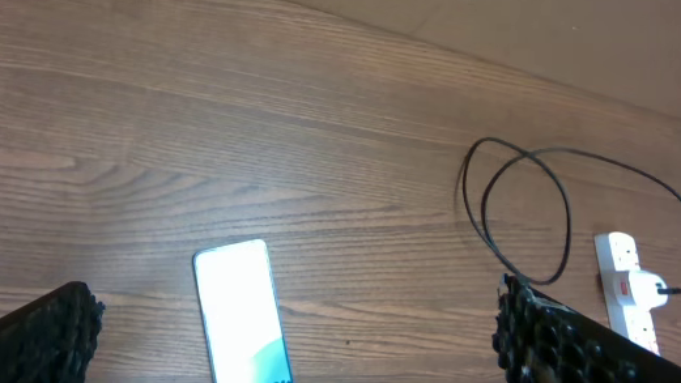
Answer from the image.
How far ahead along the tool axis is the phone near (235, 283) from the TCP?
The phone near (235, 283): 25.7 centimetres.
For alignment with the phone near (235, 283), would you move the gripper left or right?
For the phone near (235, 283), it's left.
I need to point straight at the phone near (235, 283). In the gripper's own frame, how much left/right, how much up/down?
Move the gripper 6.6 centimetres to the left and 23.4 centimetres down.
